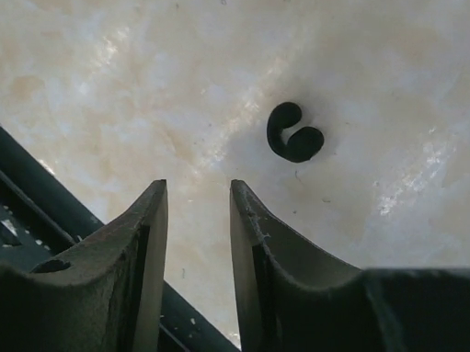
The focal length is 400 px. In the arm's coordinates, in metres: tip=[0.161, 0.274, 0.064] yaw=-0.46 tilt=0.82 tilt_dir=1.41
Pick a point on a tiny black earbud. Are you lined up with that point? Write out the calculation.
Tiny black earbud: pixel (297, 150)
Going straight down, the gripper lands at: (231, 167)
Error right in the picture ≈ 0.033 m
Error up in the picture ≈ 0.011 m
Picture right, in the arm's axes = (cos(yaw), sin(yaw)) = (cos(-0.46), sin(-0.46)) = (0.896, -0.444)
Picture up, in the arm's axes = (-sin(yaw), cos(yaw)) = (0.444, 0.896)
Move = error right × picture right + error up × picture up = 0.033 × (0.896, -0.444) + 0.011 × (0.444, 0.896) = (0.034, -0.005) m
New position = tip + move = (0.161, 0.274) + (0.034, -0.005) = (0.195, 0.269) m
Distance to move = √(0.034² + (-0.005)²) = 0.034 m
Lined up (within 0.02 m)? 0.034 ≥ 0.02, so no
